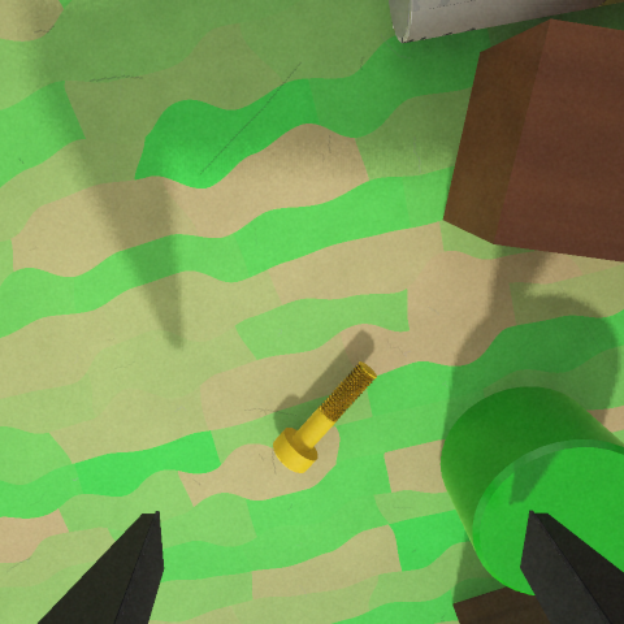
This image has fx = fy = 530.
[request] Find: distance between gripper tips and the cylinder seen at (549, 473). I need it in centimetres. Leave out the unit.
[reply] 4.7
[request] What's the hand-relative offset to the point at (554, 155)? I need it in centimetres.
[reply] 3.5 to the right / 7.6 up / 0.5 forward
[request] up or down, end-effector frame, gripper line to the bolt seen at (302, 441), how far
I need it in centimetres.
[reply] 0.5 up
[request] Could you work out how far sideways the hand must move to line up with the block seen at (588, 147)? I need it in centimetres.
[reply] 4.0 to the right
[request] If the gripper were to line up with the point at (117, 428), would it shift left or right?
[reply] left
